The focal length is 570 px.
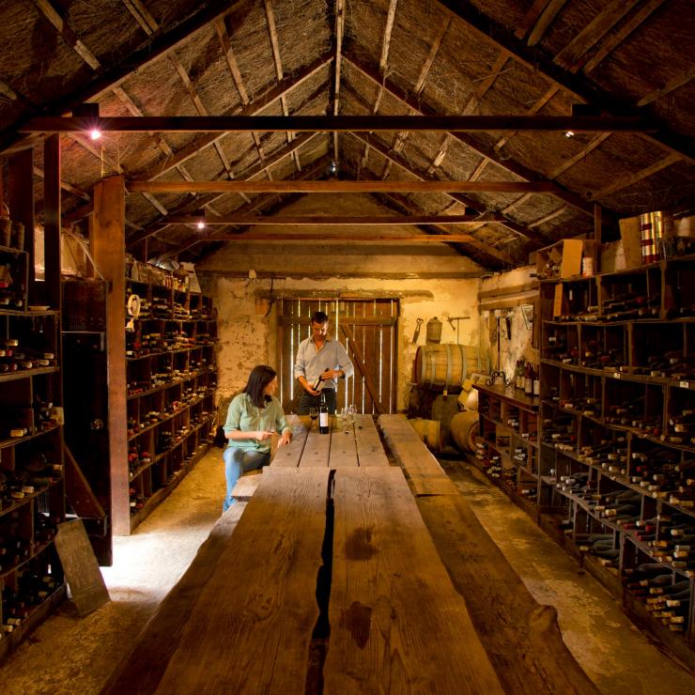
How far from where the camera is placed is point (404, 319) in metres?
10.3

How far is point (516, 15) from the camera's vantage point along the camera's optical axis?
4.08 meters

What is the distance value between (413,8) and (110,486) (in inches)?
184

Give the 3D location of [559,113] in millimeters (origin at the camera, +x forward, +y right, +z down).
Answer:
(4875, 1813, -2006)

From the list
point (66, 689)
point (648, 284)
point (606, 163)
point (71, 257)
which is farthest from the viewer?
point (71, 257)

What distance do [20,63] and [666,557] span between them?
5095mm

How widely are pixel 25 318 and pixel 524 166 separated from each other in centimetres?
499

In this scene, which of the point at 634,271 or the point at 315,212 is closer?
the point at 634,271

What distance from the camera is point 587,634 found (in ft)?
12.3

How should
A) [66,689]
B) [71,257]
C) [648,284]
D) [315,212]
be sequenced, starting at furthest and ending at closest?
1. [315,212]
2. [71,257]
3. [648,284]
4. [66,689]

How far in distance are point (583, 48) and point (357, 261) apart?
6516 mm

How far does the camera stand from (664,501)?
11.9 feet

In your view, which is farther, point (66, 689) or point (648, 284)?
point (648, 284)

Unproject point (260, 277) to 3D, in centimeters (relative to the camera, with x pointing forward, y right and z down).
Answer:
(1022, -156, -126)

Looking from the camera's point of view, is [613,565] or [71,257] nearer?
[613,565]

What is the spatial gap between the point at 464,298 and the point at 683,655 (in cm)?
745

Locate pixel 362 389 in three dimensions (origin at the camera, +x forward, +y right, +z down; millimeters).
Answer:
(10445, 284, 767)

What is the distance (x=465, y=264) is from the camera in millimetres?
10305

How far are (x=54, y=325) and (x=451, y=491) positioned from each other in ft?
9.55

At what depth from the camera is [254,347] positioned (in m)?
10.2

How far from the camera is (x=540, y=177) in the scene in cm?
611

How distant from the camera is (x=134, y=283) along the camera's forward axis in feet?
21.3

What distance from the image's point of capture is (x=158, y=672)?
4.94ft
